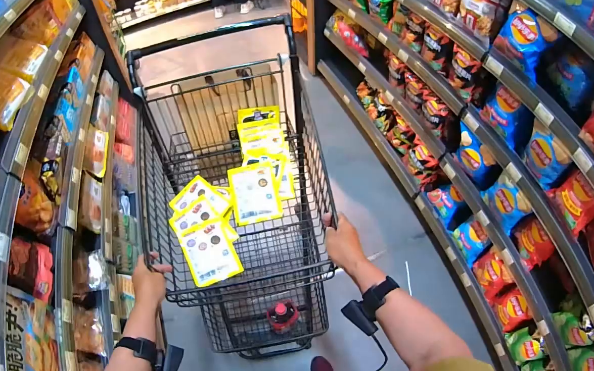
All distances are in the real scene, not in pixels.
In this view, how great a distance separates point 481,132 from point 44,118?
1.731 m

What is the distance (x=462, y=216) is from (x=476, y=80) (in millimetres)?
631

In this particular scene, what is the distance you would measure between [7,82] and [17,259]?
1.951 feet

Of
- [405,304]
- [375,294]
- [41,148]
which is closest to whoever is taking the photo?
[405,304]

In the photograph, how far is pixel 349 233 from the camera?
53.7 cm

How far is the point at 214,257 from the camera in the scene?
2.320 feet

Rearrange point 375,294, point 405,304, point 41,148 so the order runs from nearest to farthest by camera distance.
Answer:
1. point 405,304
2. point 375,294
3. point 41,148

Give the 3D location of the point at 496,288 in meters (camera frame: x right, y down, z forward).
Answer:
(0.831, 0.437, 1.042)

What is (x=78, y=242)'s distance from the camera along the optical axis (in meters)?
0.981

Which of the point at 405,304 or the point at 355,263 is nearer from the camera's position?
the point at 405,304

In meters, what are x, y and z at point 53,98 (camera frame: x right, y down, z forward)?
(-1.070, -0.367, 1.030)

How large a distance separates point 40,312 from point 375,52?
2.150 metres

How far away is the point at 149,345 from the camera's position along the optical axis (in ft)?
1.294

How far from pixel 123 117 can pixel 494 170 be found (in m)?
1.935

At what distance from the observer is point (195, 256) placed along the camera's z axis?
2.318 feet

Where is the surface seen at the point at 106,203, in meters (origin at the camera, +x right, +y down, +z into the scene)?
(-0.815, 0.096, 1.162)

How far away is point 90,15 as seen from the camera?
1.346m

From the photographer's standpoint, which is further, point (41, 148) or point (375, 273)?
point (41, 148)

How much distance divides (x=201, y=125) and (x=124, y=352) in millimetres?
668

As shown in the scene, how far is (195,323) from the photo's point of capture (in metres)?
1.303

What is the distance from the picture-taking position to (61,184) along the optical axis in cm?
80.9

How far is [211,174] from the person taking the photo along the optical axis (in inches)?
40.02
